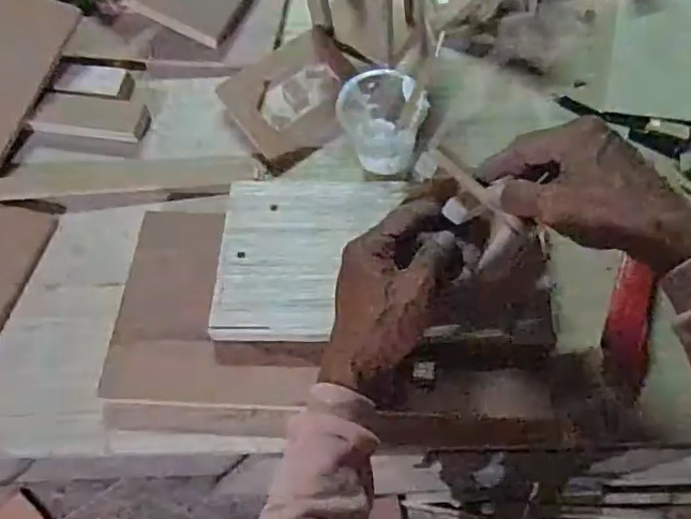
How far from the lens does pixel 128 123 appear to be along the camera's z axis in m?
0.615

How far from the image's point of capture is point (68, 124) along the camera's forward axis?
2.036ft

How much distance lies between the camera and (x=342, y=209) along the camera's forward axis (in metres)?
0.528

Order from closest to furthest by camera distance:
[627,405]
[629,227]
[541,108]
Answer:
[629,227], [627,405], [541,108]

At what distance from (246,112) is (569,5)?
36.6 cm

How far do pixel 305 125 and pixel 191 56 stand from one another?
0.150 m

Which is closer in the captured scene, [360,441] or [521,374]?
[360,441]

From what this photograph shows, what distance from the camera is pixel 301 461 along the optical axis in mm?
373

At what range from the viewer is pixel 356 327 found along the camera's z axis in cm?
40.0

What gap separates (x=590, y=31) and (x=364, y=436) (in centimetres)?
48.6

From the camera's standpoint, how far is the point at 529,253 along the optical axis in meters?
0.489

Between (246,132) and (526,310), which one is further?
(246,132)

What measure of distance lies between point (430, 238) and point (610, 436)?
212mm

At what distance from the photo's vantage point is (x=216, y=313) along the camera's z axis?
0.498 meters

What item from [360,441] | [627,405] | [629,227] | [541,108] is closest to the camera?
[629,227]

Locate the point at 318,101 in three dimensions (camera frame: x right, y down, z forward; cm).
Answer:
(-2.6, -15.6, 60.6)

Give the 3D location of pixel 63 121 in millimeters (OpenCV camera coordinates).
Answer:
(-274, -135, 622)

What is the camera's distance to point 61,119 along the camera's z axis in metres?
0.623

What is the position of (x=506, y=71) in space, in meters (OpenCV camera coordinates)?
(0.164, -0.192, 0.610)

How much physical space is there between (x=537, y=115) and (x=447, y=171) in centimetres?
17.3

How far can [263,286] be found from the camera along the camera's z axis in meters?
0.509

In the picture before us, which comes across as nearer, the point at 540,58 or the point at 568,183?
the point at 568,183
